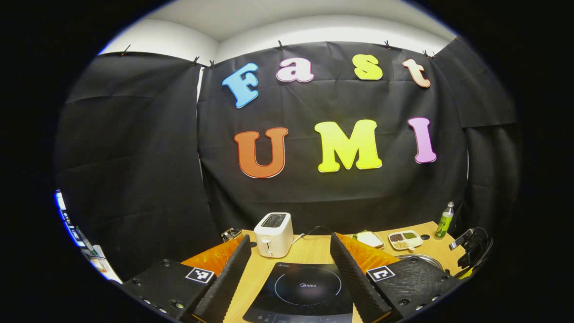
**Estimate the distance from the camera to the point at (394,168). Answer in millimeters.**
693 millimeters

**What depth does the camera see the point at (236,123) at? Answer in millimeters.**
849 millimeters

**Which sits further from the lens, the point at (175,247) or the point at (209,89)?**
The point at (209,89)

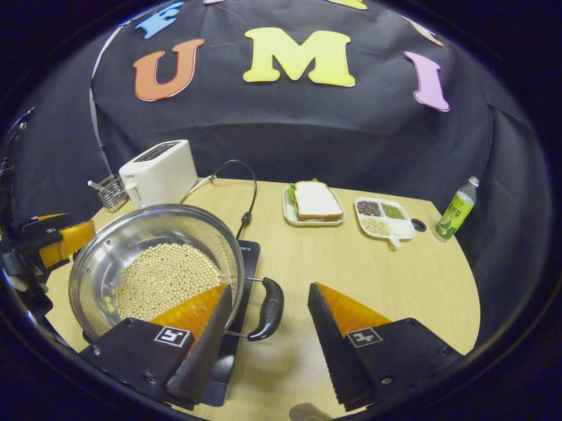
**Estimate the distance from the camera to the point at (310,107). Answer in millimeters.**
513 millimeters

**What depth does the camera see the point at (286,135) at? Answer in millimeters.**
581 millimeters

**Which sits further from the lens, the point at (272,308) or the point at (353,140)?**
The point at (353,140)

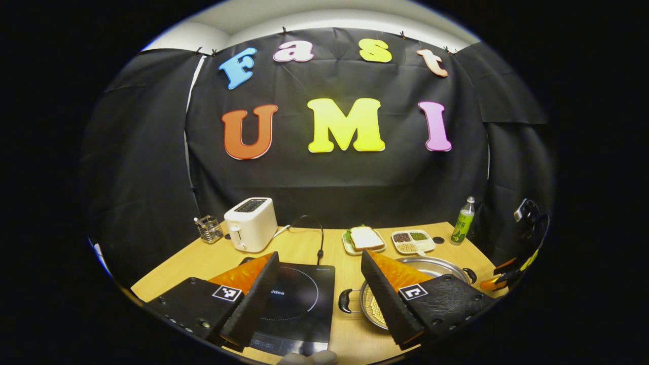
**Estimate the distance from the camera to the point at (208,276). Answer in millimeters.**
314 millimeters

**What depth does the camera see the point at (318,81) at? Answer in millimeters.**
613 millimeters

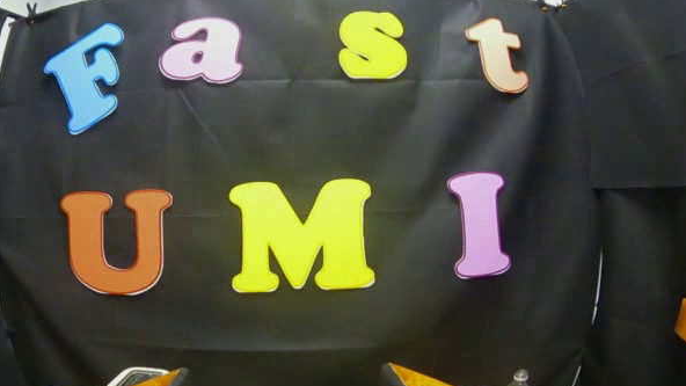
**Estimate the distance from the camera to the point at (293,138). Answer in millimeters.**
853 millimeters

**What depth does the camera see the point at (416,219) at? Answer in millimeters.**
887 millimeters

